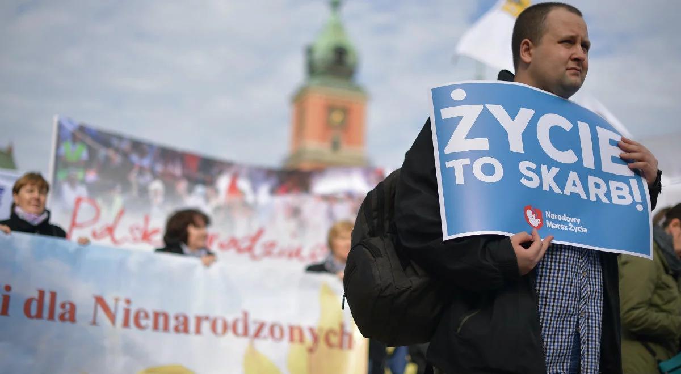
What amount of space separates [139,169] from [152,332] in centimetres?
473

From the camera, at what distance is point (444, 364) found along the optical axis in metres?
1.99

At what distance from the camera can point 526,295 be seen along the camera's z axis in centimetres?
198

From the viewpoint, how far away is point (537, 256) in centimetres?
195

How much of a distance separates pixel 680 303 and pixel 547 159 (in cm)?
209

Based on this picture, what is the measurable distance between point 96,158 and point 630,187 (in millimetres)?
7703

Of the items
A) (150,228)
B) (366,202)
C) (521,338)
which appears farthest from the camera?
(150,228)

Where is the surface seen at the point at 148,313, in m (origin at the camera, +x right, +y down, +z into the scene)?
(-1.40, 0.93, 5.27)

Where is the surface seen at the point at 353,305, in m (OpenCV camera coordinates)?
(0.04, 0.35, 2.12)

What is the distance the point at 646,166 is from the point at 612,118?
5448mm

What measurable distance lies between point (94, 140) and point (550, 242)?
7675 mm

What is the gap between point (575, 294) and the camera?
2098 mm

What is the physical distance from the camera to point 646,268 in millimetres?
3564

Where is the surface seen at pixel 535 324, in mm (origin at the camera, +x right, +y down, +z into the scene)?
(522, 370, 1934)

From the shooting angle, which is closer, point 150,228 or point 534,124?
point 534,124

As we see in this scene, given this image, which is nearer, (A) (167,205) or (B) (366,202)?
(B) (366,202)

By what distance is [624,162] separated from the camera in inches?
91.0

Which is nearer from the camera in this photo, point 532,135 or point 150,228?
point 532,135

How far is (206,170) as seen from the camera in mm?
10648

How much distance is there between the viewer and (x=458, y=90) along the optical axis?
2.18 m

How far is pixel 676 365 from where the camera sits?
11.6 feet

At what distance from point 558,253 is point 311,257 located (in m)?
9.43

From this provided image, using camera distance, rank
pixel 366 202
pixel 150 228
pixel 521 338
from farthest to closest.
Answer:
pixel 150 228, pixel 366 202, pixel 521 338
